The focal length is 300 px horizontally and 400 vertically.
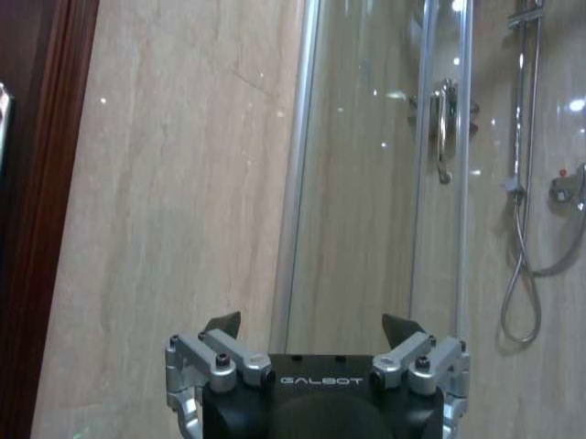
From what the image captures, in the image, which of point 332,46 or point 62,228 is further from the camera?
point 332,46

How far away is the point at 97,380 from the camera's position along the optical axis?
0.543 m

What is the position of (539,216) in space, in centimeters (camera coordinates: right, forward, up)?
(86.8, 107.3, 1.3)

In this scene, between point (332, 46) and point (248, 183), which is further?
point (332, 46)

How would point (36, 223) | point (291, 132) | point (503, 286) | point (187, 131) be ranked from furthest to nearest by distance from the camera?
point (503, 286) → point (291, 132) → point (187, 131) → point (36, 223)

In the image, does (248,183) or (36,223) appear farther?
(248,183)

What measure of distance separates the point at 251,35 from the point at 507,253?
3.527 ft

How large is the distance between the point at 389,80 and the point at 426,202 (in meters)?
0.249

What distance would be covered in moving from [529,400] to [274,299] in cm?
91.5

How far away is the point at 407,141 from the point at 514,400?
88.9 cm

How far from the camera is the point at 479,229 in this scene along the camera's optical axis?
3.949ft

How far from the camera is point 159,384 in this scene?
2.016ft

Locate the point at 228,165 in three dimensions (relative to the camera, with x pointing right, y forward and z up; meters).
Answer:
(-0.172, 0.725, 0.102)

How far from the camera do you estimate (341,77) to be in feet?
2.675

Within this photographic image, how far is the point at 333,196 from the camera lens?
75.4 centimetres

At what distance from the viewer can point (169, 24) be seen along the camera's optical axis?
63.7 centimetres

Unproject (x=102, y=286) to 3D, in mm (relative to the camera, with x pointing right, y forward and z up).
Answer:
(-367, 549, -91)

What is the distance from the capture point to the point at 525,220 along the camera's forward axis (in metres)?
1.100

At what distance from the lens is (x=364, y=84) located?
74.4cm

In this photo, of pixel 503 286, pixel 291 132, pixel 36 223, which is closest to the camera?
pixel 36 223

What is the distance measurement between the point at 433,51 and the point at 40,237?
2.501 feet

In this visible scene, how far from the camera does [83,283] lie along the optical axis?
1.739 feet

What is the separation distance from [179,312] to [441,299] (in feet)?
1.737
